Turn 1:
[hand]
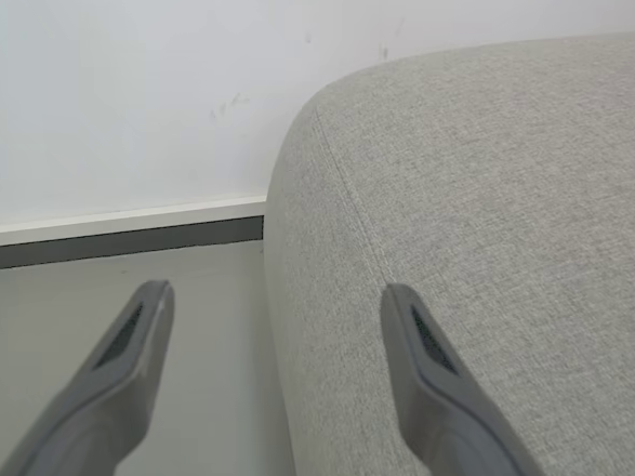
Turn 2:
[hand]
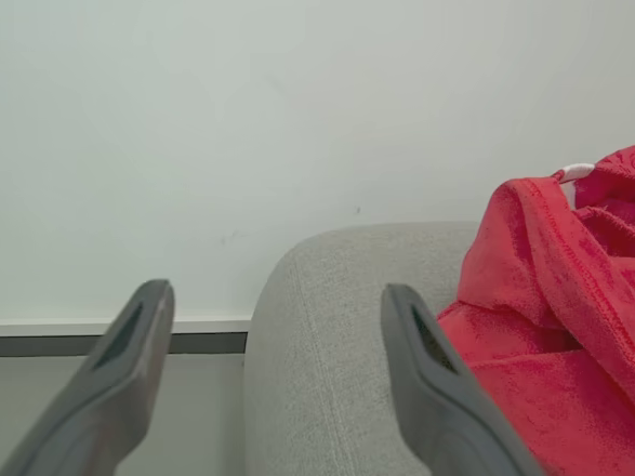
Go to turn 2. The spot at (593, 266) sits 25 centimetres from the camera.
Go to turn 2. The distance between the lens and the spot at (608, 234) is 31 centimetres.
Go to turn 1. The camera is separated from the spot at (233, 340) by 62 centimetres.
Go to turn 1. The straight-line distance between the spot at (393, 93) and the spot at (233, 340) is 38 centimetres.
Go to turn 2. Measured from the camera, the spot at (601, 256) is 26 centimetres away.
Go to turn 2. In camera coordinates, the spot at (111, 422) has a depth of 7 centimetres.
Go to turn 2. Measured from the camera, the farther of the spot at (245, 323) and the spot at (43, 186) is the spot at (245, 323).
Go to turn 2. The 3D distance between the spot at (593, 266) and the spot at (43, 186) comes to 67 centimetres.
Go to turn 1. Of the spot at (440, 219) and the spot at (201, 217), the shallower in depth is the spot at (440, 219).
